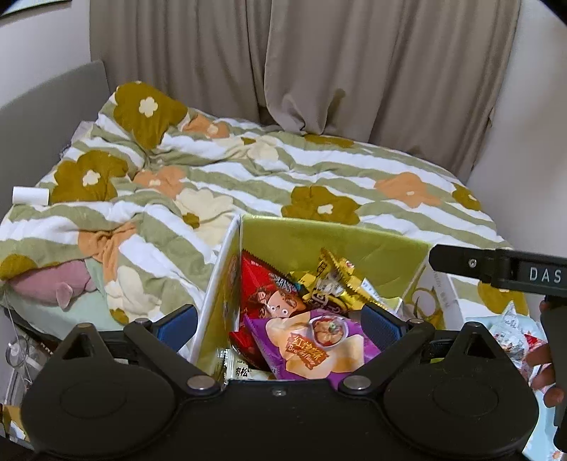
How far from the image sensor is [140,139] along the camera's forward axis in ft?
2.648

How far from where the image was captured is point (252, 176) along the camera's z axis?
0.838 m

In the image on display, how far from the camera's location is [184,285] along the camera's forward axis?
0.511 metres

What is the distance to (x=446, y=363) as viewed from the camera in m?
0.060

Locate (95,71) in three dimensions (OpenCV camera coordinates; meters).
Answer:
(-0.872, -0.828, 0.817)

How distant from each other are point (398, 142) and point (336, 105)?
1.361 ft

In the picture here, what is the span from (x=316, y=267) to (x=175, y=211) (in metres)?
0.457

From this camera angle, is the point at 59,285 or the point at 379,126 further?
the point at 379,126

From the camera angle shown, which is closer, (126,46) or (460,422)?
(460,422)

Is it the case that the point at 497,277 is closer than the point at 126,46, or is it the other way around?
the point at 497,277

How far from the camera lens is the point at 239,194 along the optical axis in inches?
30.34

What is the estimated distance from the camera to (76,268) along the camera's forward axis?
0.490 m

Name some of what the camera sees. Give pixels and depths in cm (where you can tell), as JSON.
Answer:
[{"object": "red pack", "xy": [262, 287], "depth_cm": 26.6}, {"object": "purple chip bag", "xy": [308, 351]}, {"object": "green-lined box", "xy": [333, 241], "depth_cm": 29.4}, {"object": "gold pack", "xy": [337, 284], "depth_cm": 24.0}, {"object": "flowered green-striped duvet", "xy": [284, 184], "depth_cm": 83.0}]

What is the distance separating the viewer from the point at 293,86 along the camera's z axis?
1.017 meters

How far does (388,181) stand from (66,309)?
3.609 feet

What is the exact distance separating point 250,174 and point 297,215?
0.222m

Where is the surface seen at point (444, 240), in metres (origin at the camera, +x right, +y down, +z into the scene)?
(0.551, -0.016, 0.754)

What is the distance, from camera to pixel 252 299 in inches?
10.33
